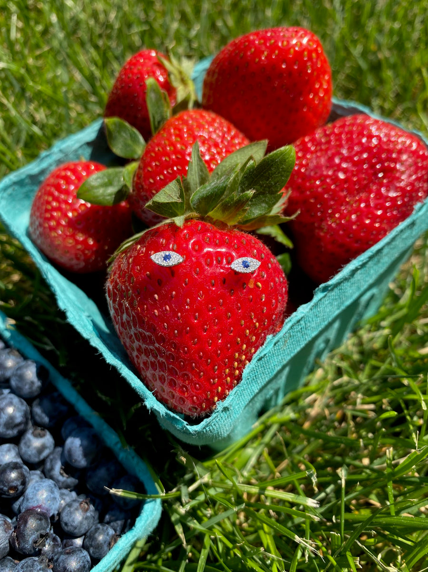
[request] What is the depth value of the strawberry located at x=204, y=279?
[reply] Approx. 19.1 centimetres.
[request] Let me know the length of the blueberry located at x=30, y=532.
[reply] Approx. 1.3 centimetres.
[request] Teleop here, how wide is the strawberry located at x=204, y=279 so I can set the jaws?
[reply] Approx. 4.6 centimetres.
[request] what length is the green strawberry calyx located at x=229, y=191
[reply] Approx. 5.2 centimetres.
